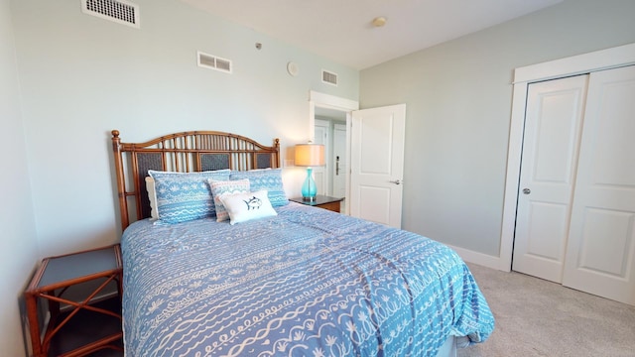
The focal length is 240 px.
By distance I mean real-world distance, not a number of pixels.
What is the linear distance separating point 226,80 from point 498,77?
2857mm

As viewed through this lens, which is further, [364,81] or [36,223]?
[364,81]

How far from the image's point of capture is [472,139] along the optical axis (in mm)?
2793

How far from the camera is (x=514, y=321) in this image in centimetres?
184

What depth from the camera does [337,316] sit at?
814 millimetres

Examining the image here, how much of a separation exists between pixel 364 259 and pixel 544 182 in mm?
2353

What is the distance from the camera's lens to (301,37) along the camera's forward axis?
2.80m

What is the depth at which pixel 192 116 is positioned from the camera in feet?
7.67

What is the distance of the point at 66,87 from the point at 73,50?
283 mm

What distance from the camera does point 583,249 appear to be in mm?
2225

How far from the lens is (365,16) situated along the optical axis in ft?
7.76

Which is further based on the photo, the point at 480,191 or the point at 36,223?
the point at 480,191

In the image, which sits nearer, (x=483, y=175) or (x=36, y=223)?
(x=36, y=223)

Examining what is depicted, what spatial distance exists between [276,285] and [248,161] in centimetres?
196

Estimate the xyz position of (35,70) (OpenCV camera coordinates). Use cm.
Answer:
(-192, -73, 166)

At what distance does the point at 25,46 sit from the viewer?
1.62 m

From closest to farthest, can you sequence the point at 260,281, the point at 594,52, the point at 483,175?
1. the point at 260,281
2. the point at 594,52
3. the point at 483,175

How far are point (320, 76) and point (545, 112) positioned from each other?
8.17 feet

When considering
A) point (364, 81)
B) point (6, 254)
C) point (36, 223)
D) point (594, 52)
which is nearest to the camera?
point (6, 254)

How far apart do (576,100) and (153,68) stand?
3773 mm

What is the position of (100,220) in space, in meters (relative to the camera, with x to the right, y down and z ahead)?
(-1.73, 0.34, 1.94)

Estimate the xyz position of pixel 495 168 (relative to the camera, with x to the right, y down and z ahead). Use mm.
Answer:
(1944, -114, 2654)

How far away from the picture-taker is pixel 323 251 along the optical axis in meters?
1.31
